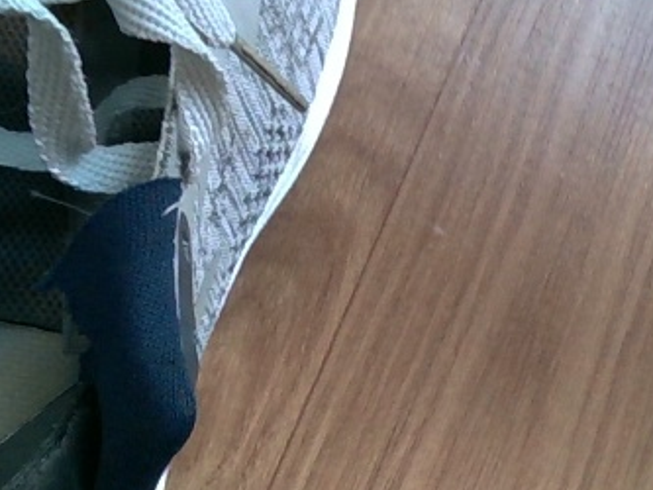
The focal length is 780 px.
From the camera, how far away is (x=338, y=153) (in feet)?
0.691

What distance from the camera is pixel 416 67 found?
0.702ft

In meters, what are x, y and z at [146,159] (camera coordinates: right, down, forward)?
(-0.025, -0.012, 0.110)

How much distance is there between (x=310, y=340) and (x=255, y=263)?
0.082ft

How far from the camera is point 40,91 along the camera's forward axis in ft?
0.327

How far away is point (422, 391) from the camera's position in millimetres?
213

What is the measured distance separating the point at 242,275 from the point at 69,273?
0.363 feet

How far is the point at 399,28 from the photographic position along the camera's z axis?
0.213 metres

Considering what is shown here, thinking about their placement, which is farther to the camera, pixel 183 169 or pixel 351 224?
pixel 351 224

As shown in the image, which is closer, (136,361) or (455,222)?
(136,361)

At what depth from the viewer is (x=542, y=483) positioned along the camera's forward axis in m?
0.219

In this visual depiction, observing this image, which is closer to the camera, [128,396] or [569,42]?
[128,396]

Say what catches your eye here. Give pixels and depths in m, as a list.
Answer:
- wooden floor (597, 147): 0.223 m

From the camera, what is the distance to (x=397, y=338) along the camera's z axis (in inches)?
8.36

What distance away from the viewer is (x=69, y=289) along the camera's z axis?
0.094m

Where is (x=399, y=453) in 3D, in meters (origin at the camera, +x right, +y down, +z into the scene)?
(0.020, 0.057, 0.212)

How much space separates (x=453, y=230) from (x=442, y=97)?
3.7cm

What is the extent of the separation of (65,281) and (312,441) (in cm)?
12.6
